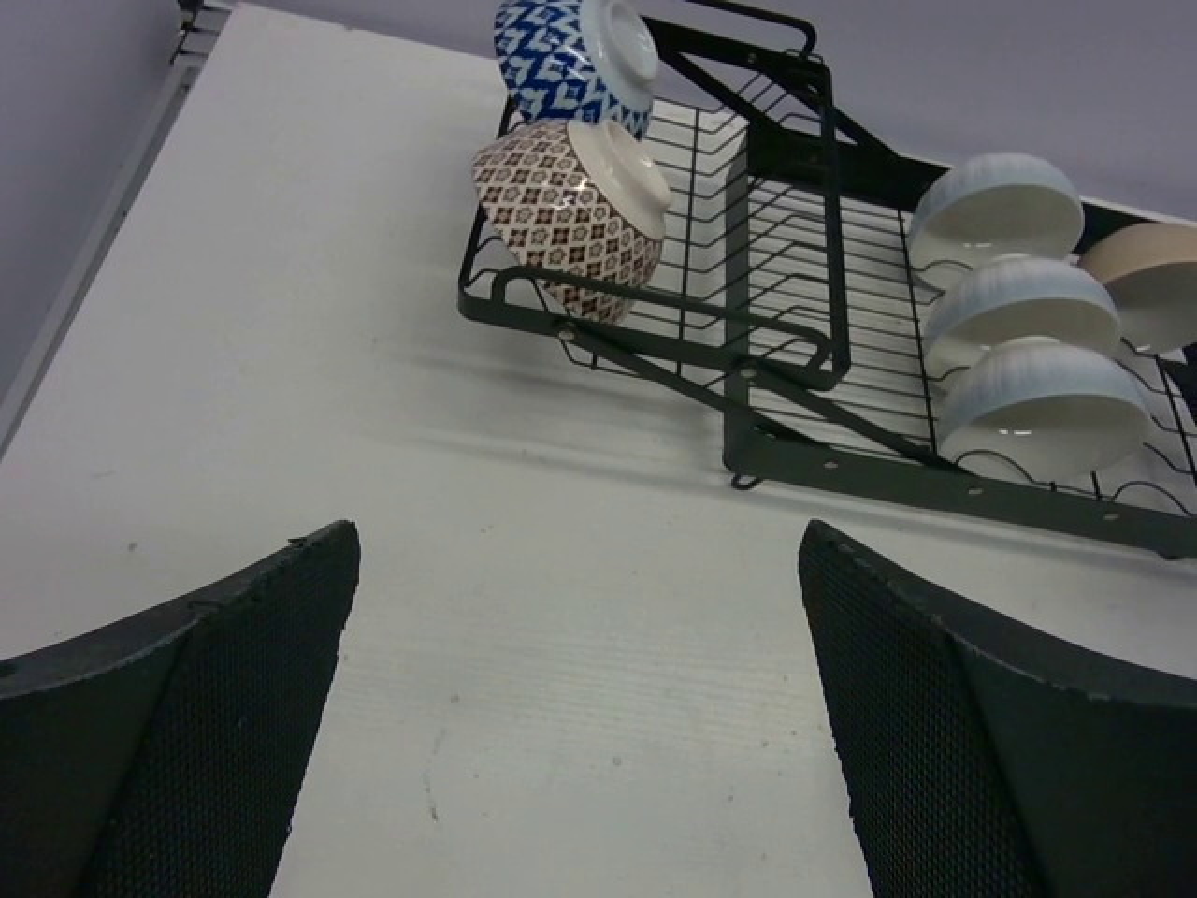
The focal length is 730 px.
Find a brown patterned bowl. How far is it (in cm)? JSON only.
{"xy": [571, 191], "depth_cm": 34.3}
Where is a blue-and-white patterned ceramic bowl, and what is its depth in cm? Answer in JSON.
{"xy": [575, 57], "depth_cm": 40.1}
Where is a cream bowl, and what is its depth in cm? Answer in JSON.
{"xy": [1050, 406], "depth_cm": 43.6}
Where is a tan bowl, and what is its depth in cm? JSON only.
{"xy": [1145, 262], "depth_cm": 50.7}
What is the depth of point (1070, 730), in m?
0.067
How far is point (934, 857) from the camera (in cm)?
9.0
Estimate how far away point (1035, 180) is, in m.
0.500
